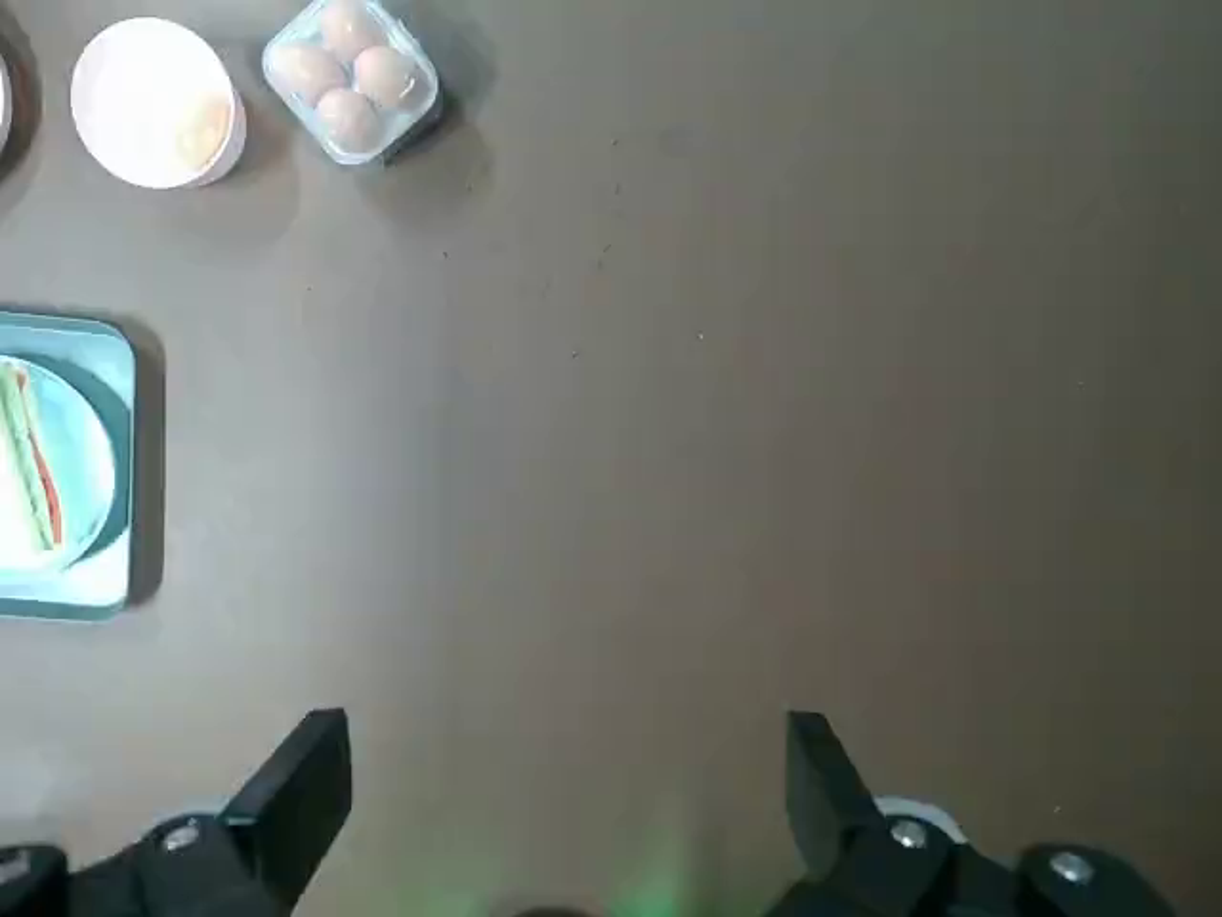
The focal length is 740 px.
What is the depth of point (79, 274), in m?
0.59
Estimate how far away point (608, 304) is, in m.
0.60
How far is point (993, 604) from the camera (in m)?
0.64
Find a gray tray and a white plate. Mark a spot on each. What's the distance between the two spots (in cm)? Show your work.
Gray tray: at (86, 352), depth ≈ 59.4 cm
White plate: at (146, 77), depth ≈ 54.7 cm
Offset across the image ≈ 21.3 cm
Depth offset = 59.4 − 54.7 = 4.7 cm
Straight-line distance = √(offset across the image² + depth offset²) = √(21.3² + 4.7²) = 21.8 cm
